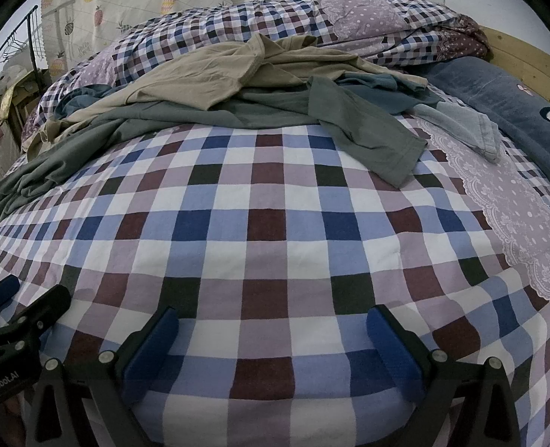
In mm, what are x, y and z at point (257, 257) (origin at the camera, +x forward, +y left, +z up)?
(132, 10, -19)

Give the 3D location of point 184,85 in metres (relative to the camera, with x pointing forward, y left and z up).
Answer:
(0.238, 0.113, 0.178)

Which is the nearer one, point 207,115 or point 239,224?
point 239,224

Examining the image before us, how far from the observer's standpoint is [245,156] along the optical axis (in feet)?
0.633

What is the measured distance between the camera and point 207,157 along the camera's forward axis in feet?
0.632

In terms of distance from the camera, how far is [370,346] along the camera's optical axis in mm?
93

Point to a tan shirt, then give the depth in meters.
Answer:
(210,75), 0.240 meters

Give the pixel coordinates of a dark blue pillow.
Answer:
[503,93]

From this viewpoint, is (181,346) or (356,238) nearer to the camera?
(181,346)

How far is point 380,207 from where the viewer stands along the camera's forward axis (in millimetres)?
159

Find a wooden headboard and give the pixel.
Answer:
[529,56]

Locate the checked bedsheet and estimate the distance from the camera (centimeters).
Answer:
[270,221], 14.9 centimeters

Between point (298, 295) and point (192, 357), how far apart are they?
0.063m

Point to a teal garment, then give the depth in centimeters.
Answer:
(390, 90), 26.0 centimeters

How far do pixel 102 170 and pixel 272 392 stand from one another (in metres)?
0.276

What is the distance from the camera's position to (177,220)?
14.8 cm

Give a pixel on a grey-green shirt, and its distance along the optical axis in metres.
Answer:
(371,130), 0.213 metres

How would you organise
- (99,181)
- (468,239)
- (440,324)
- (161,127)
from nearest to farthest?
1. (440,324)
2. (468,239)
3. (99,181)
4. (161,127)

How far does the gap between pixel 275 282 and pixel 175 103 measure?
254 millimetres

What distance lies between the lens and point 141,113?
24.3cm

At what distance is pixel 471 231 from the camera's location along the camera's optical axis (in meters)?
0.139

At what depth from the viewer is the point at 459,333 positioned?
0.088m

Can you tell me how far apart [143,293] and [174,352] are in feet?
0.130
